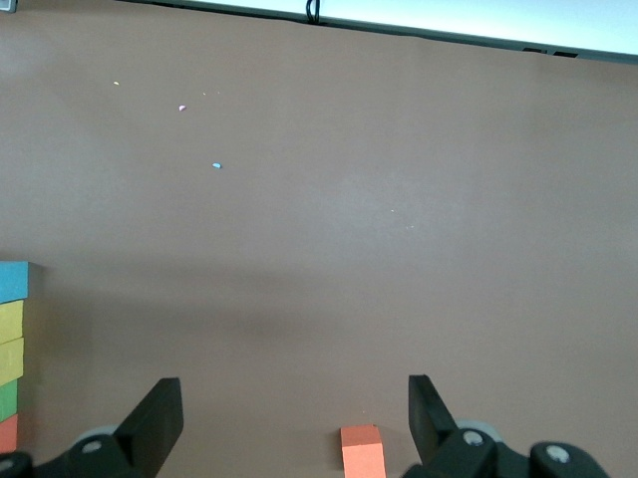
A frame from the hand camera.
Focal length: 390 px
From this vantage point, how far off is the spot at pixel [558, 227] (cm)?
around 61.8 cm
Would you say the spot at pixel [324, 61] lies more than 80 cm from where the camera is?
no
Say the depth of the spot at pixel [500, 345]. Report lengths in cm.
around 62.1 cm
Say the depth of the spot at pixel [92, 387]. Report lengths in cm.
around 61.9 cm
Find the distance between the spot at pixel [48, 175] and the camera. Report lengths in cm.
around 61.1 cm
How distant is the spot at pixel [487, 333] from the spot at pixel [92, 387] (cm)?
around 64.7 cm
